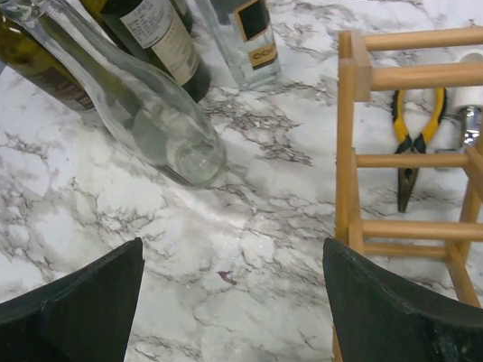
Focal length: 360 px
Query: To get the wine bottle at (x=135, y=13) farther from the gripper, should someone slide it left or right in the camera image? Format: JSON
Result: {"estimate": "left"}
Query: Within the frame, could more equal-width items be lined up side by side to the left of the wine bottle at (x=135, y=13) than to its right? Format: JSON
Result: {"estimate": "no"}
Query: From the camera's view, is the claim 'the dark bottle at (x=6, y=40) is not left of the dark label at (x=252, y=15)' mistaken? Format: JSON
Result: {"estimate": "yes"}
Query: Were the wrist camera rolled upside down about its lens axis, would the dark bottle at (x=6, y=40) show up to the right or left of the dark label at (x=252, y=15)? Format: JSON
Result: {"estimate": "right"}
